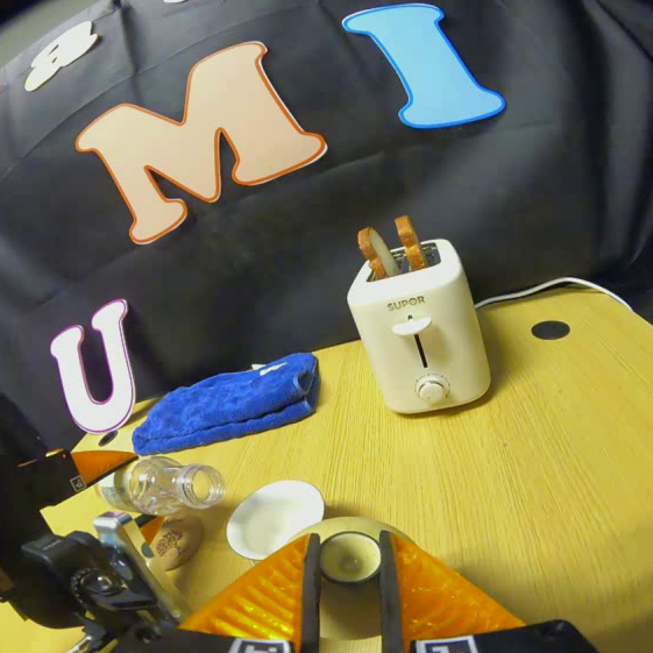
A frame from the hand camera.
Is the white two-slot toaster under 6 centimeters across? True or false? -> False.
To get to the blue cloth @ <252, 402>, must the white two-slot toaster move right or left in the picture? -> Left.
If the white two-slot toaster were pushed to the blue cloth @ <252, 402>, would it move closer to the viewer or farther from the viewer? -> Farther.
